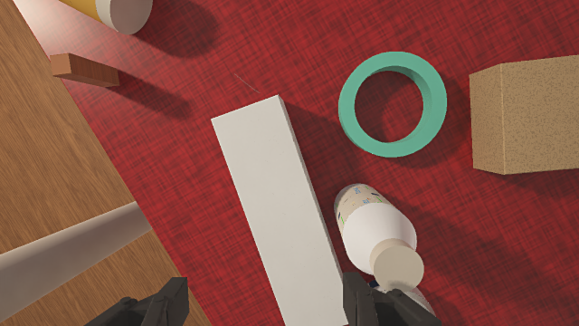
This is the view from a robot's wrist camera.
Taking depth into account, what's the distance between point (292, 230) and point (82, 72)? About 247 millimeters
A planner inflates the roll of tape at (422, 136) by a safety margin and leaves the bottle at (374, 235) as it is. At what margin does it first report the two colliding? About 34 millimeters
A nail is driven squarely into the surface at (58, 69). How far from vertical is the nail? About 1°
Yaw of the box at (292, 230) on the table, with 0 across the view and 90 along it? About 71°
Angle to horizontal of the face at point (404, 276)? About 0°
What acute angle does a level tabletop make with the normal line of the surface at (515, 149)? About 90°
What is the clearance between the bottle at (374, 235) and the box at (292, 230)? About 13 millimeters
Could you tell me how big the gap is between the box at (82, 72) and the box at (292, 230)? About 126 millimeters
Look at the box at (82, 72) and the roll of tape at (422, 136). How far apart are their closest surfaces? About 244 millimeters
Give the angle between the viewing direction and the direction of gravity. About 7°
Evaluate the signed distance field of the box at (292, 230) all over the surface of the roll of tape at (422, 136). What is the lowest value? About 51 millimeters
